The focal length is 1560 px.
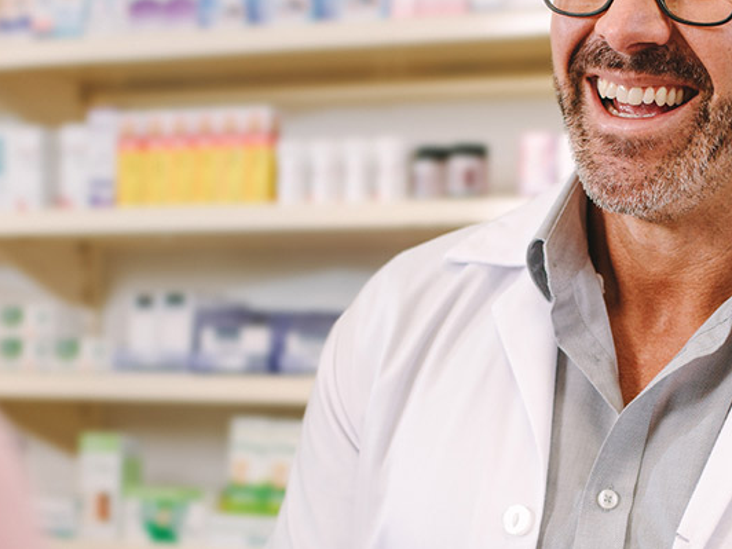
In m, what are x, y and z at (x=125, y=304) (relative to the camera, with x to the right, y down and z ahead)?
(-0.54, 0.07, 3.57)

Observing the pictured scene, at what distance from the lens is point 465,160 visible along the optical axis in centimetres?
292

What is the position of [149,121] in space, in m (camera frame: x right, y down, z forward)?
(-0.43, -0.31, 3.20)

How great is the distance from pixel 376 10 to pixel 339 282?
2.04ft

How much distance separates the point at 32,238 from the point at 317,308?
0.68 m

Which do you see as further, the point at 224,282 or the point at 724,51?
the point at 224,282

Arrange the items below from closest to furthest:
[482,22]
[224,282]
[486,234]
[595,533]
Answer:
[595,533], [486,234], [482,22], [224,282]

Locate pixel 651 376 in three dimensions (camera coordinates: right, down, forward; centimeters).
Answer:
(30, 11, 162)

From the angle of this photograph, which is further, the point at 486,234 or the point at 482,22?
the point at 482,22

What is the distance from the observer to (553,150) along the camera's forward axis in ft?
9.12

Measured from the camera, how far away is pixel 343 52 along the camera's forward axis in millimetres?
3209

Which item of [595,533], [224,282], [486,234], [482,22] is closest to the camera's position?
[595,533]

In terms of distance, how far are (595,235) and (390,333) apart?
10.1 inches

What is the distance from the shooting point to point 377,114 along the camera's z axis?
3.36 metres

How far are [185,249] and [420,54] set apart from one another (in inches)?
29.1

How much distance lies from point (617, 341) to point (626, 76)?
11.2 inches

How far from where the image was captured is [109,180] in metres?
3.23

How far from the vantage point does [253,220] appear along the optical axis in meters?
3.02

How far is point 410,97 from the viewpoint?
3324 millimetres

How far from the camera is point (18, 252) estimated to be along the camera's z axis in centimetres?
338

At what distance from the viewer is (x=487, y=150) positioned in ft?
9.77

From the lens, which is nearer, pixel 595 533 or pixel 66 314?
pixel 595 533

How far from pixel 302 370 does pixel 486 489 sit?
150 centimetres
